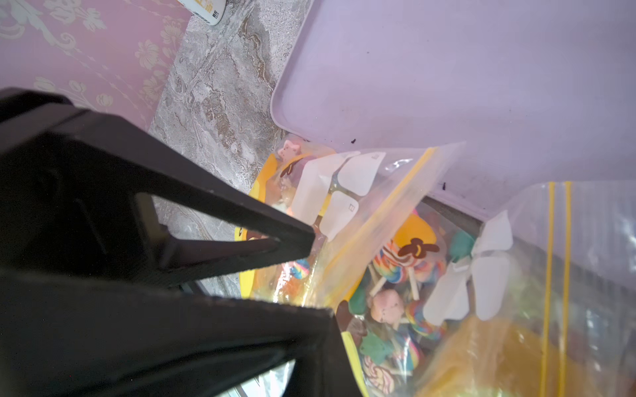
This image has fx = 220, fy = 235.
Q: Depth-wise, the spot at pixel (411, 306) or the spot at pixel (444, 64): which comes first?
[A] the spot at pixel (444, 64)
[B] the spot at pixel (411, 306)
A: [B]
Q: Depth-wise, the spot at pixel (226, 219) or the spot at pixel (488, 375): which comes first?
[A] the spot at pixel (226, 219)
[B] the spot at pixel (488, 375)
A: [A]
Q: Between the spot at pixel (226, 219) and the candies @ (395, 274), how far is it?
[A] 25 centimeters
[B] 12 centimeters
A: [B]
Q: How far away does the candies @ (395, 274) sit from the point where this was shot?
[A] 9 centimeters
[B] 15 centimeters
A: [B]
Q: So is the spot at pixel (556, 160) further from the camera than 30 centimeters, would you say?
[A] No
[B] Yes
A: [A]
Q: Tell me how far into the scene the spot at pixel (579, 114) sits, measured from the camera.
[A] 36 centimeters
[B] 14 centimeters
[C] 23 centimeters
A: [B]
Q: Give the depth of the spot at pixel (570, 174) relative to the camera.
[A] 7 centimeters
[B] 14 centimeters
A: [B]
